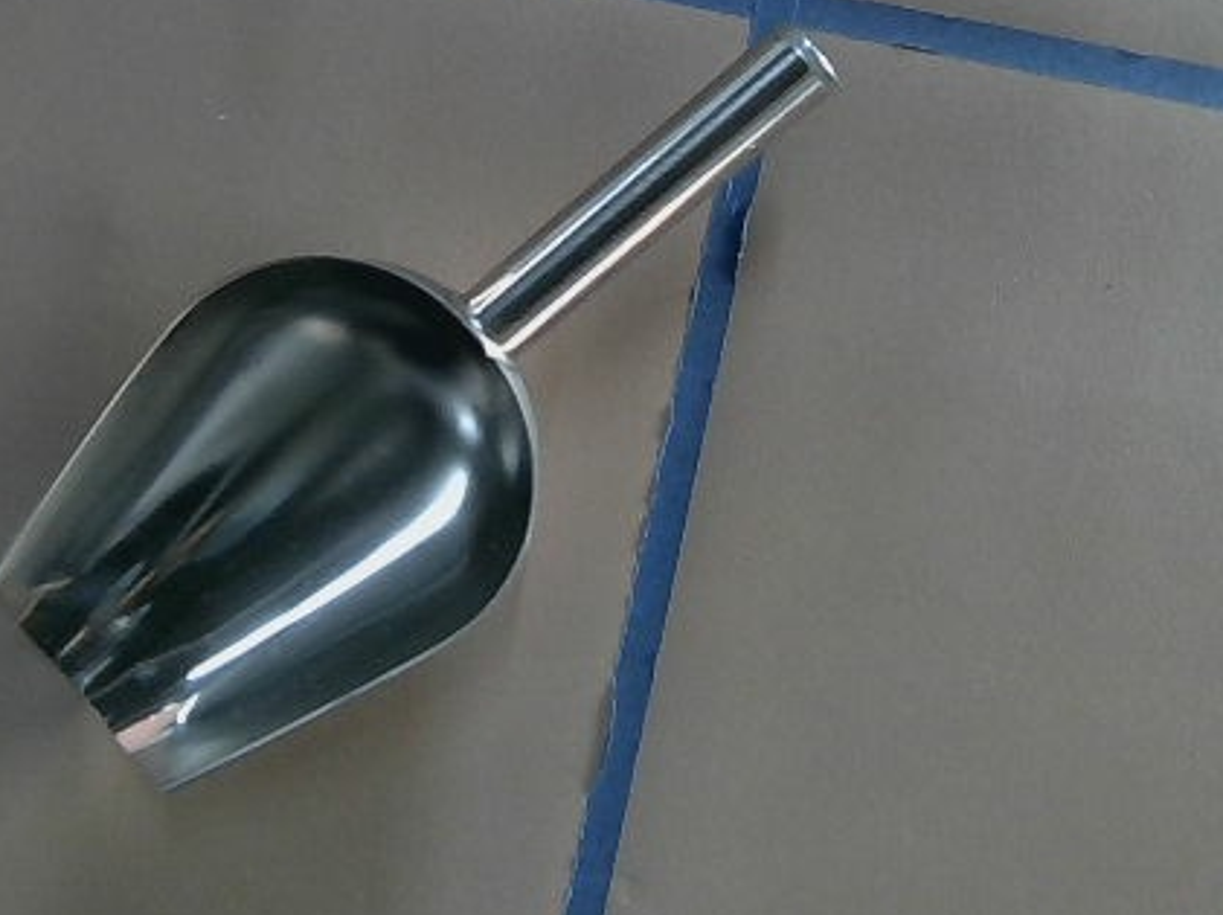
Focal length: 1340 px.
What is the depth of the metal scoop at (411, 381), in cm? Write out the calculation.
True size ≈ 21.7 cm
Endpoints: (92, 701), (714, 79)
Size in pixels = √((714 − 92)² + (701 − 79)²) = 880 px
Distance = focal length × true size / size in pixels = 1340 × 21.7 / 880 = 33.0 cm
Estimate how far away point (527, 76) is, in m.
0.345
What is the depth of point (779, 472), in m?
0.343
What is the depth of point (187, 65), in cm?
34.9
